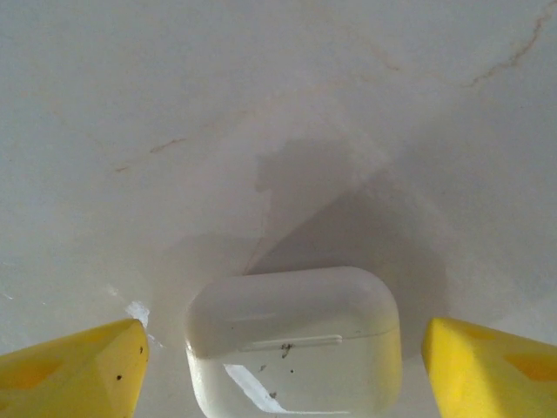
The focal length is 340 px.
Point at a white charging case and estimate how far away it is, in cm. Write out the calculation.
Location: (297, 343)
Edge pixels: (187, 352), (398, 339)
Span in pixels = √((398 − 187)² + (352 − 339)²) = 211 px
Actual span ≈ 5.6 cm
Distance = focal length × actual span / span in pixels = 340 × 5.6 / 211 = 9.0 cm
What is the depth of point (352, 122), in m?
0.101
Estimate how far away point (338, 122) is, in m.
0.101
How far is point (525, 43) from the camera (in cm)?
9.6
